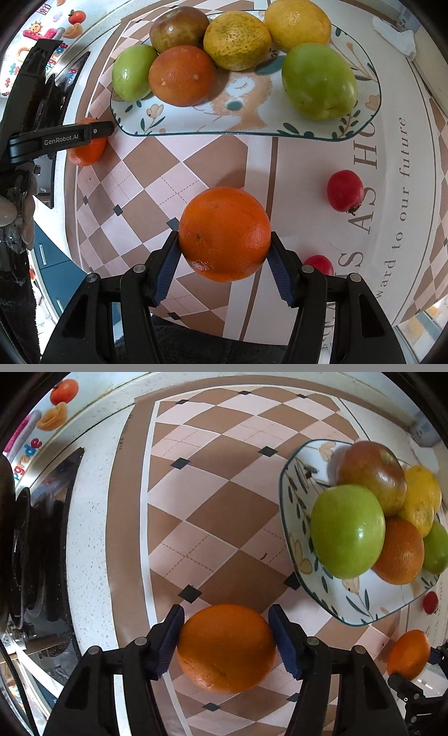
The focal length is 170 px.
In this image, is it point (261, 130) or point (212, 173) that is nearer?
point (261, 130)

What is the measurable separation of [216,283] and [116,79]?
221 millimetres

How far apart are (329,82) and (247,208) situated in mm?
92

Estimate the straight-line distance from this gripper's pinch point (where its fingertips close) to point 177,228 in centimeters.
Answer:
5.4

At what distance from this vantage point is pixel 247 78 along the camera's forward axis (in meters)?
0.133

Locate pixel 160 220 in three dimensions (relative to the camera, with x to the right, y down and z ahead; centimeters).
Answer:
(-6.2, 3.1, 16.5)

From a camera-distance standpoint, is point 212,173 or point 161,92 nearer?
point 161,92

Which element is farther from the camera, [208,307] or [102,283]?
[208,307]

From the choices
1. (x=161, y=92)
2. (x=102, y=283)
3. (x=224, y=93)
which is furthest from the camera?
(x=224, y=93)

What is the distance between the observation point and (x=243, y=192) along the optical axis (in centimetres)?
10.3

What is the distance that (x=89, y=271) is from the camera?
20.9 cm

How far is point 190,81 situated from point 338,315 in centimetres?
16.1

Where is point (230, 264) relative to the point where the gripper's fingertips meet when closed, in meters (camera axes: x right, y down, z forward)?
(0.003, 0.003, -0.044)

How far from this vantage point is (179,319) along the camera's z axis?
6.42 inches

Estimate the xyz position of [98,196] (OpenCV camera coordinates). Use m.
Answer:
(-0.169, 0.008, 0.191)

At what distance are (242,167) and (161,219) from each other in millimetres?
93

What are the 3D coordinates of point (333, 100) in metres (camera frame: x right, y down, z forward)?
(0.068, -0.055, 0.080)

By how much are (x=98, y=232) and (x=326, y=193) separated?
277 millimetres

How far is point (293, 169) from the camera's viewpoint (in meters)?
0.133

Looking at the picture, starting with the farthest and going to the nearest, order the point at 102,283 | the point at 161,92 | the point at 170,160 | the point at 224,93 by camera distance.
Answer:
the point at 170,160 → the point at 224,93 → the point at 161,92 → the point at 102,283

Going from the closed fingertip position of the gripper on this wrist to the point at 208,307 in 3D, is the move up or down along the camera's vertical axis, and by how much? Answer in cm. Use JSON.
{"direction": "down", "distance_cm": 8.8}

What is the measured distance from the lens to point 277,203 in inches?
5.38

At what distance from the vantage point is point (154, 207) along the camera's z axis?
0.544 ft

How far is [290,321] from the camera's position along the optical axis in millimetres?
131

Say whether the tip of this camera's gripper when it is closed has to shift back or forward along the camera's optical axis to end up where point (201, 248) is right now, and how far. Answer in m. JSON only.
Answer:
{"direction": "back", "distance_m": 0.042}

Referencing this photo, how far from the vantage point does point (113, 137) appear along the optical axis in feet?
0.601

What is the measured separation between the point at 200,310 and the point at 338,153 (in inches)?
8.16
